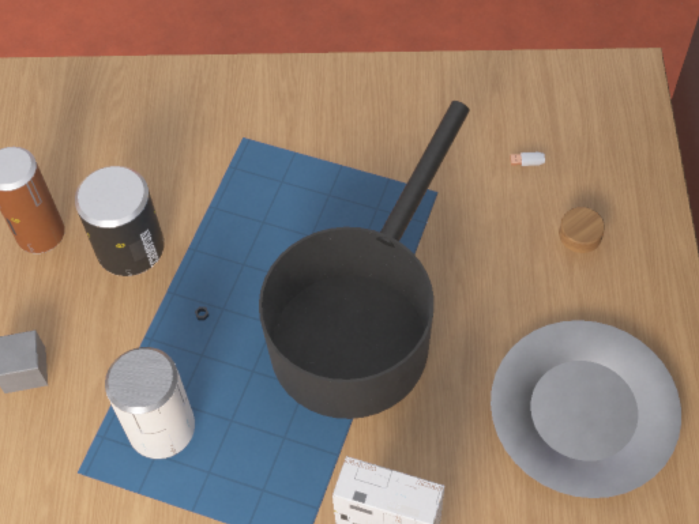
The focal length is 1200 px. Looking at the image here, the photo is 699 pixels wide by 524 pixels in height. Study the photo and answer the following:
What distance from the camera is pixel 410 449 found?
1.188 metres

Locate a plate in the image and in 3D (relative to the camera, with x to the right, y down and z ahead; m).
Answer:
[586, 408], at (0.238, 0.148, 1.199)

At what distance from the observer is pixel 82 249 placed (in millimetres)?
1313

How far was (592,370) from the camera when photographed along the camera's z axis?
121.9 centimetres

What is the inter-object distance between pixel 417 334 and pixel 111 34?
1339 millimetres

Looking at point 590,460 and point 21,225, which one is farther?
point 21,225

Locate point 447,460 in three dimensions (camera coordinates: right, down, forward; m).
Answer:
(0.097, 0.195, 1.181)

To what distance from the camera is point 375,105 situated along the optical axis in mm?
1399

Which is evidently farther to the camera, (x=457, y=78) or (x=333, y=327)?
(x=457, y=78)

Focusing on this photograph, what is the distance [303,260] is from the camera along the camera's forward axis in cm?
122.6

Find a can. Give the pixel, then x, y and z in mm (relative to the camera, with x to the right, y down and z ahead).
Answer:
(23, 199), at (-328, -63, 1218)

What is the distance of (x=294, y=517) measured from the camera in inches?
45.50

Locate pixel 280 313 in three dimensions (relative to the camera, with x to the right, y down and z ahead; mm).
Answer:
(-72, 54, 1256)

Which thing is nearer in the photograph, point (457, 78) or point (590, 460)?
point (590, 460)

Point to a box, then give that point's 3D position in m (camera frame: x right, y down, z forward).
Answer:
[387, 519], at (0.032, 0.212, 0.994)

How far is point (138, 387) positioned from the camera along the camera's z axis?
1094 millimetres

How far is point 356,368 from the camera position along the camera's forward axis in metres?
1.226

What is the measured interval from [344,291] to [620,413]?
31.1cm

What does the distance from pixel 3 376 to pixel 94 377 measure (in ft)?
0.296

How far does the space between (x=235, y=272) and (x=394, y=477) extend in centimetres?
37.7
